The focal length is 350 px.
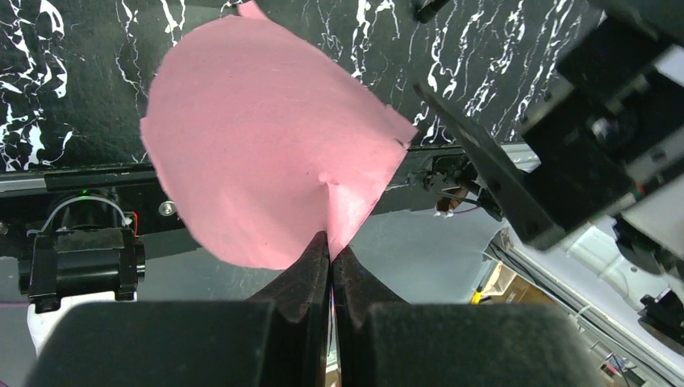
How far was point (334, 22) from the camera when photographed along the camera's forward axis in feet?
1.302

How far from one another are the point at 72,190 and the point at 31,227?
5.7 centimetres

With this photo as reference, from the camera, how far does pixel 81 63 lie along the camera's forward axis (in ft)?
0.991

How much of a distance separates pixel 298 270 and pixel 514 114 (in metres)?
0.691

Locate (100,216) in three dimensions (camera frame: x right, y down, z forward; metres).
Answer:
(-0.225, 0.019, 0.330)

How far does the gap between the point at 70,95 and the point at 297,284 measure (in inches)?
13.37

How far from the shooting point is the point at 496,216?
1.966 feet

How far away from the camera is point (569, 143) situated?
8.12 inches

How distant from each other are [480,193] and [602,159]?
45.1 cm

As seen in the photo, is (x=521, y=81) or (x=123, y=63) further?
(x=521, y=81)

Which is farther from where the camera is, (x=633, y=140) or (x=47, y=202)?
(x=47, y=202)

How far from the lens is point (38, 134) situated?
0.314 m

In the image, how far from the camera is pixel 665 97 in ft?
0.601

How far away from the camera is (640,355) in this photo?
696mm

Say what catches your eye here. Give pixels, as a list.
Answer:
- paper (267, 137)

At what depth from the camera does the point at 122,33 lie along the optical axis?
0.306 meters

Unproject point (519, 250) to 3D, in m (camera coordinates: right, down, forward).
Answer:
(0.481, 0.140, 0.906)

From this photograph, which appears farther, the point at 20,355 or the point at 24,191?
the point at 20,355
